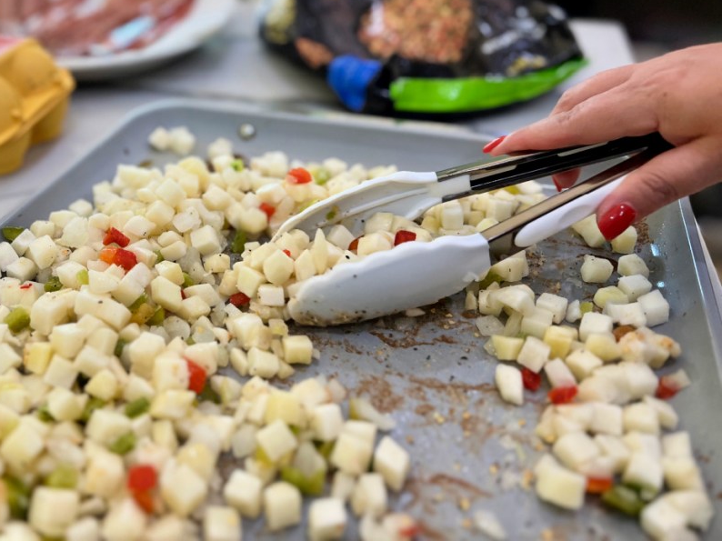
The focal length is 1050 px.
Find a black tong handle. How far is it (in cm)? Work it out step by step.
Pixel: (551, 162)
Edges: (439, 179), (666, 142)
Apparent span = sqrt((666 - 439)**2 + (179 - 142)**2) = 230 px
Actual span ~ 10.0 cm
Distance = focal length * actual span / apparent span = 1050 * 10.0 / 230 = 45.7 cm
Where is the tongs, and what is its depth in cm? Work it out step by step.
Pixel: (450, 254)
Edges: (291, 301), (666, 142)
Apparent span = sqrt((666 - 291)**2 + (301 - 142)**2) = 407 px
Actual span ~ 16.8 cm
Distance = focal length * actual span / apparent span = 1050 * 16.8 / 407 = 43.3 cm
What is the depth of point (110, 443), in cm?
38.2
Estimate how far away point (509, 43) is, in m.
0.63
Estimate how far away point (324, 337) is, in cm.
43.7
